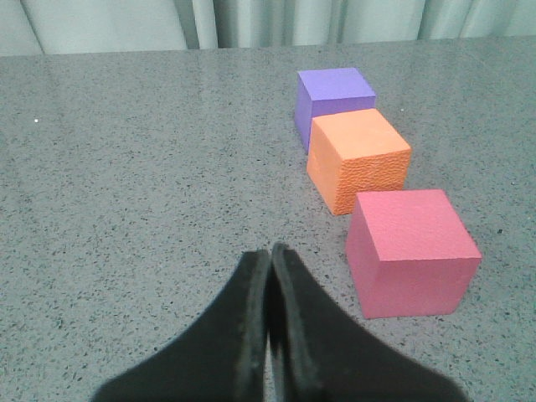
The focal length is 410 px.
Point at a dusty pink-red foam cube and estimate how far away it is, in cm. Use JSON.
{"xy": [414, 255], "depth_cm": 23.4}
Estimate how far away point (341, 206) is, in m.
0.336
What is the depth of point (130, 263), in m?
0.301
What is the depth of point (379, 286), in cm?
24.7
